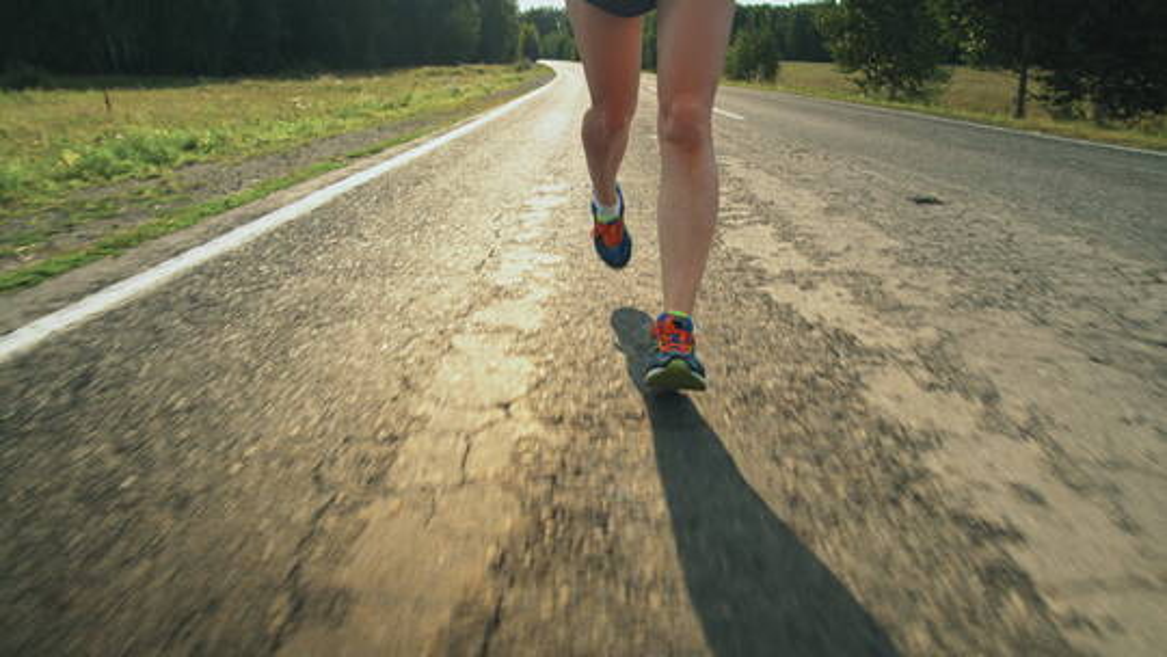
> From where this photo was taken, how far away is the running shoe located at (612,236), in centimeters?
163.7 cm
